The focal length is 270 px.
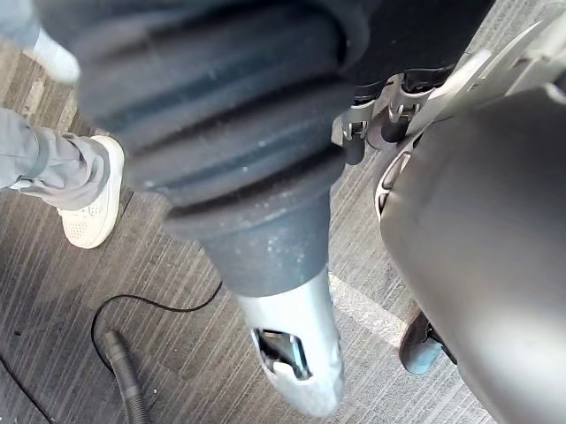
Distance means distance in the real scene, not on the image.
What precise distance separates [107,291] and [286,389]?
2.489 ft

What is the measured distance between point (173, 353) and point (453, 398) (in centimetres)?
64.7

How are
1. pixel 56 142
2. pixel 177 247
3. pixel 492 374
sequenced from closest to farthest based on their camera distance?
pixel 492 374, pixel 56 142, pixel 177 247

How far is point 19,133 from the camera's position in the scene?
42.1cm

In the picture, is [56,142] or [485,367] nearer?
[485,367]

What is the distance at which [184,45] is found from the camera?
0.039m

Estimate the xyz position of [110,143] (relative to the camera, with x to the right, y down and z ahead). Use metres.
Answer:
(-0.395, -0.190, 0.636)

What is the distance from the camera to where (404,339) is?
1.795 feet

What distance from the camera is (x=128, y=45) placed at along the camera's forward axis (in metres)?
0.037

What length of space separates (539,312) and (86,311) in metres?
0.880

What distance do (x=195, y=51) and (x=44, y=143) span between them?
0.595 metres

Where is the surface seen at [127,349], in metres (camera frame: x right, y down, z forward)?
(-0.385, 0.328, 0.692)

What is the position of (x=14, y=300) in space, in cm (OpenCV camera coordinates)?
(-75.5, 22.4, 75.8)

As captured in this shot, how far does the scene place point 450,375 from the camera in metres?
0.561

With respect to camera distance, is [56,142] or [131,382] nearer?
[56,142]

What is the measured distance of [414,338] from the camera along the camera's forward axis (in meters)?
0.525

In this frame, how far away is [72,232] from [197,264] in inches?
12.84

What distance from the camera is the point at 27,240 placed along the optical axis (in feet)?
2.391

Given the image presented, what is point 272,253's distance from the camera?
0.204 ft

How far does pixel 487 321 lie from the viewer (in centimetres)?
13.7

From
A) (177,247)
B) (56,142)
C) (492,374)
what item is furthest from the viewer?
(177,247)

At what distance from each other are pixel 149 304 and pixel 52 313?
12.20 inches
